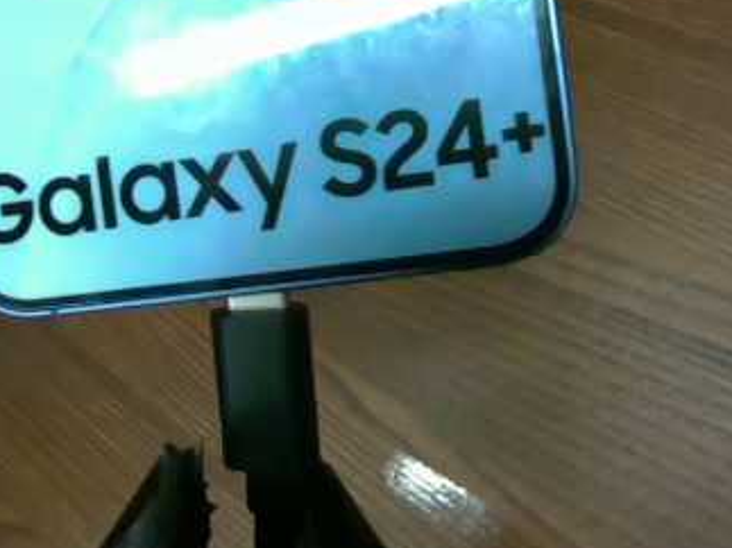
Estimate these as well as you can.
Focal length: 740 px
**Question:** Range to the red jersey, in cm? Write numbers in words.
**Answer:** No red jersey visible

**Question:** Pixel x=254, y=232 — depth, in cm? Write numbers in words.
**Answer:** Eight centimetres

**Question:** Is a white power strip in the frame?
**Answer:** No

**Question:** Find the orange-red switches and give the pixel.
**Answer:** No orange-red switches visible

